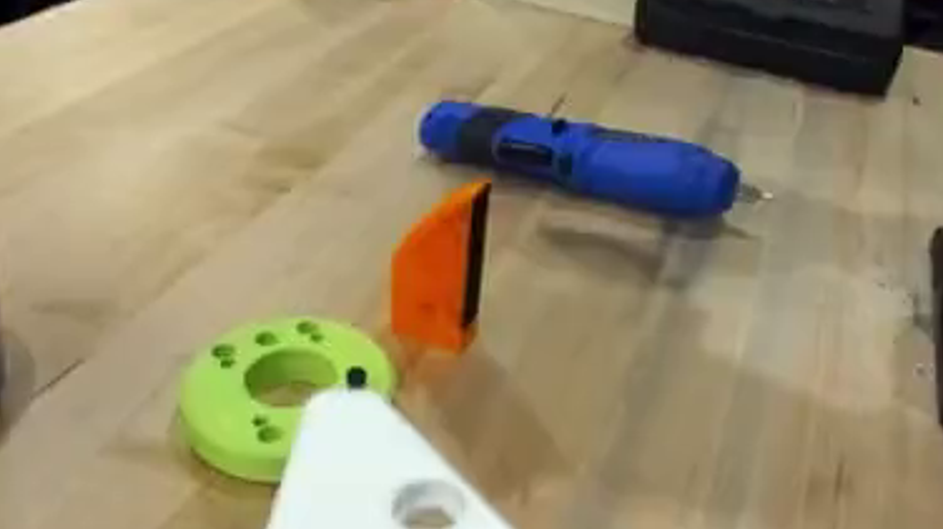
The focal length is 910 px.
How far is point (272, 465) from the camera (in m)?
0.35
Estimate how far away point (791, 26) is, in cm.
77.2
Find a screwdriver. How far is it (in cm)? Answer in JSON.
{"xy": [660, 174], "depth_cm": 54.9}
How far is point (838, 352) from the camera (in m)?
0.48
